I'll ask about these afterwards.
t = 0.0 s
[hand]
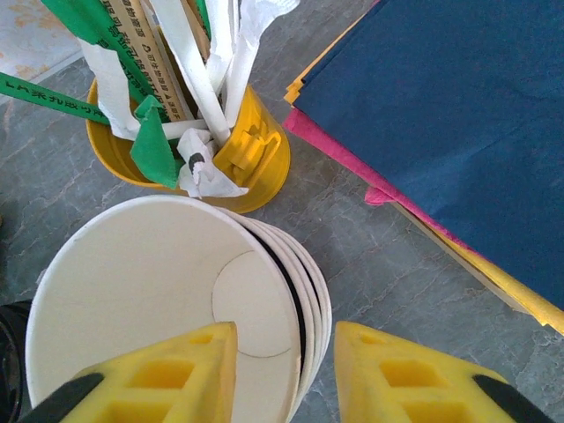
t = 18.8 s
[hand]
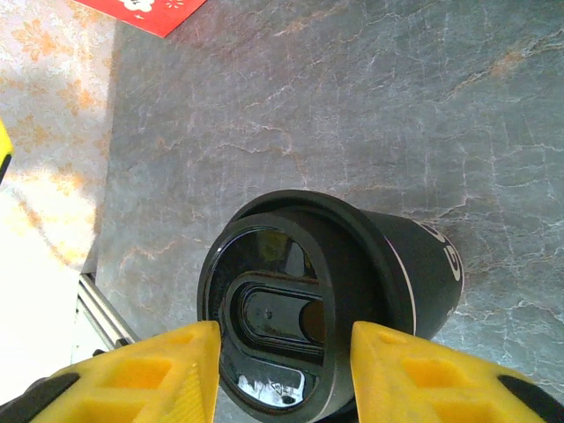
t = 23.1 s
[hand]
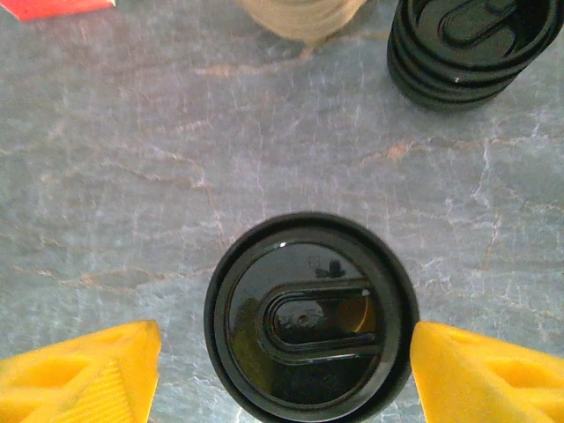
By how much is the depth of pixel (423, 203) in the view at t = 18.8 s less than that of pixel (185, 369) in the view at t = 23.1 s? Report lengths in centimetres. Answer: 4.9
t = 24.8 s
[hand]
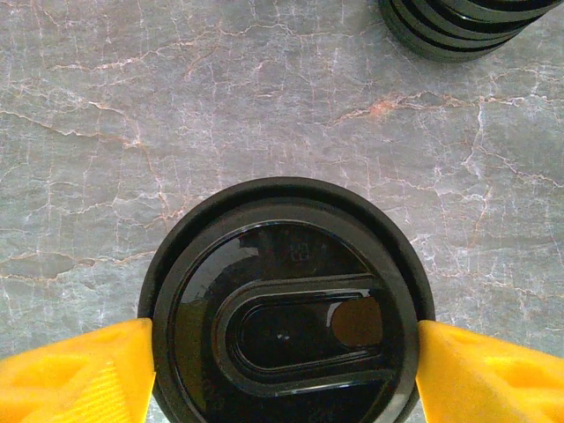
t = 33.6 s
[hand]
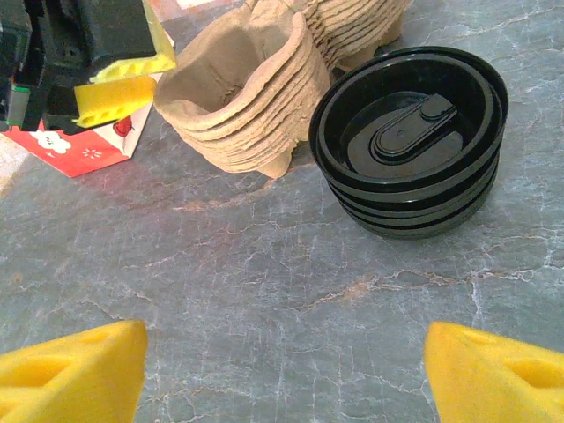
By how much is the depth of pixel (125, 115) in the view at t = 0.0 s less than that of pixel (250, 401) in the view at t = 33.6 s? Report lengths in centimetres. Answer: 9.7
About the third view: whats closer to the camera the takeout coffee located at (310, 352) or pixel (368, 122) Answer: takeout coffee located at (310, 352)
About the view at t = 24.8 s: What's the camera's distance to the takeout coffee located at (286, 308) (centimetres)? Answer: 9.4
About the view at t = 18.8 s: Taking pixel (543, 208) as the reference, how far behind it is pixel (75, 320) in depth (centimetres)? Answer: 50.1
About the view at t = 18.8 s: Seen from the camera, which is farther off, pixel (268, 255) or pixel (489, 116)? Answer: pixel (489, 116)
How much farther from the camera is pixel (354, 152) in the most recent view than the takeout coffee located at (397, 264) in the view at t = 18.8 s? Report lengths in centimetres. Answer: 7.6
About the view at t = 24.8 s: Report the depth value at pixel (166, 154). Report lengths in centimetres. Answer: 21.7
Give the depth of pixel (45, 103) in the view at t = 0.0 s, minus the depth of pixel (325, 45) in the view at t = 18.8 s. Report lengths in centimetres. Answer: -8.8
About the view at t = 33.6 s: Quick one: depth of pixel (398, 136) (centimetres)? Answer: 17.7
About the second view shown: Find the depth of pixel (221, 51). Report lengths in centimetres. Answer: 34.9
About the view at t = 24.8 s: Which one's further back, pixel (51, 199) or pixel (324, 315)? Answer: pixel (51, 199)
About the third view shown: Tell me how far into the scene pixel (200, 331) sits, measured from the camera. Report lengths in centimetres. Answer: 25.9
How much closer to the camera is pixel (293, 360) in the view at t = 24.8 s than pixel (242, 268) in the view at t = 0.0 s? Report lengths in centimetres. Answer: 13.1
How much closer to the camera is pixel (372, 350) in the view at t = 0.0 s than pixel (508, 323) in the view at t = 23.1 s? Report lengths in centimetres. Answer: 15.0
